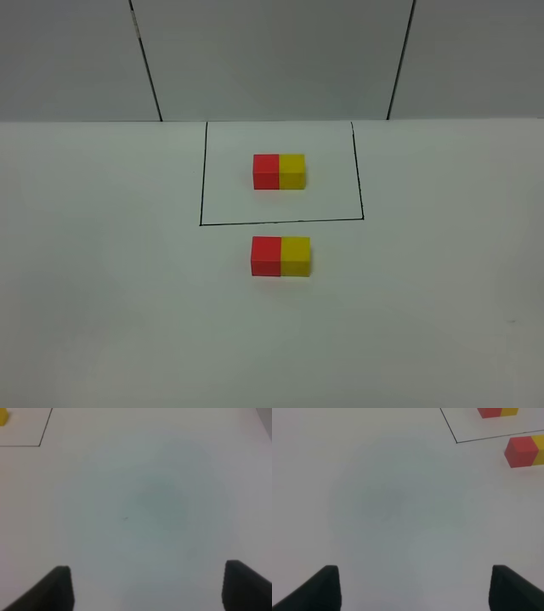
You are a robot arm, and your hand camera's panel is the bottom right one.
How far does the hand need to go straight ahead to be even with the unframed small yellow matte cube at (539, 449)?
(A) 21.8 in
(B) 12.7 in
B
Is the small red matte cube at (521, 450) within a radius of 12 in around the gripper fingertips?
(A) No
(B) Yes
A
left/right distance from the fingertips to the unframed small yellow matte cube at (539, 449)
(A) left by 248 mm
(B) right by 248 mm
B
